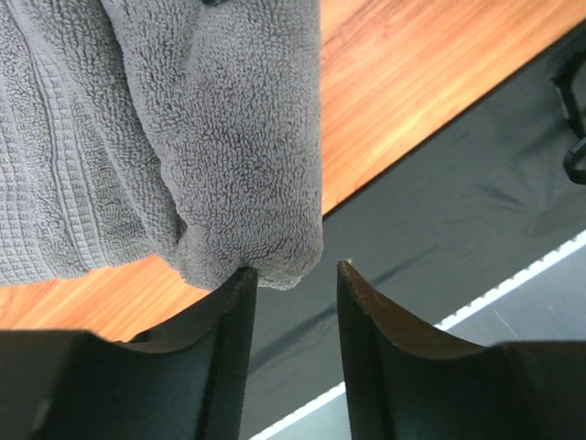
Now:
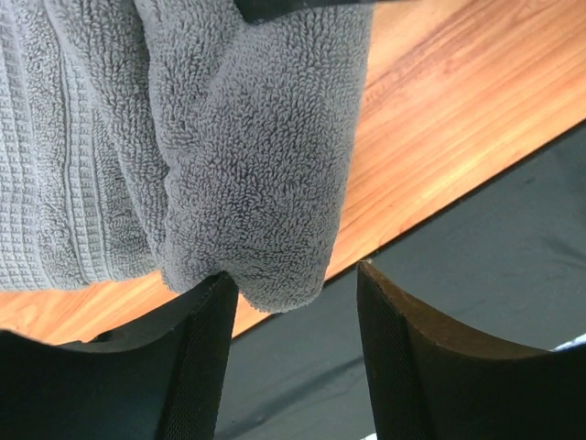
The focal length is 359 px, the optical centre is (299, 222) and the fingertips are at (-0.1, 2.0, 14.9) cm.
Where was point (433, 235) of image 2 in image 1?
[385, 189]
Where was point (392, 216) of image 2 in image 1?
[347, 174]
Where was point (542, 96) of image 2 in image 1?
[470, 56]
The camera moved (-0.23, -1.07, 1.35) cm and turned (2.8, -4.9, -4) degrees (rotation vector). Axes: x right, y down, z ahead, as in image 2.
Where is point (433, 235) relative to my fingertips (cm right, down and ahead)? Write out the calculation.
In image 1: (385, 189)
Lens distortion: small
Without the rotation = (385, 189) rotated by (-2.8, 4.9, 4) degrees = (419, 213)
Parallax in y = 213 - 235 = -22 px
Pixels from centre = 213 - 222 = -9 px
Depth = (focal length · move down - pixels from centre · move ahead) / parallax = (359 · (-1.07) - (-9) · 1.35) / (-22) = (-384.13 - (-12.15)) / (-22) = -371.98 / (-22) = 16.9 cm
Right of the camera = (x - centre x) · depth / focal length = (433 - 299) · 16.9 / 359 = 6.3 cm
Down from the camera = (y - centre y) · depth / focal length = (235 - 222) · 16.9 / 359 = 0.6 cm
Offset = (right, down, depth) - fingertips = (6.3, 0.6, 16.9) - (-0.1, 2.0, 14.9) = (6.4, -1.4, 2.0) cm
Is that point where the fingertips would close? no
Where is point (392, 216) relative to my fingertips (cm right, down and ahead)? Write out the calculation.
In image 1: (347, 174)
Lens distortion: small
Without the rotation = (347, 174) rotated by (-2.8, 4.9, 4) degrees = (381, 196)
Parallax in y = 196 - 216 = -20 px
Pixels from centre = 196 - 222 = -26 px
Depth = (focal length · move down - pixels from centre · move ahead) / parallax = (359 · (-1.07) - (-26) · 1.35) / (-20) = (-384.13 - (-35.1)) / (-20) = -349.03 / (-20) = 17.5 cm
Right of the camera = (x - centre x) · depth / focal length = (392 - 299) · 17.5 / 359 = 4.5 cm
Down from the camera = (y - centre y) · depth / focal length = (216 - 222) · 17.5 / 359 = -0.3 cm
Offset = (right, down, depth) - fingertips = (4.5, -0.3, 17.5) - (-0.1, 2.0, 14.9) = (4.6, -2.3, 2.6) cm
Is that point where the fingertips would close? no
